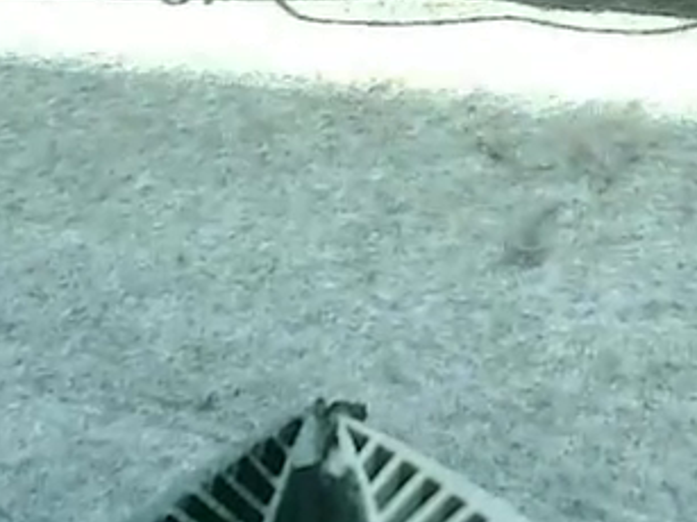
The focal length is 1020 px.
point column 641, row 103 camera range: 32.3 cm
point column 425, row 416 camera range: 24.5 cm
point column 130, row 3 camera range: 40.9 cm
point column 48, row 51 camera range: 39.0 cm
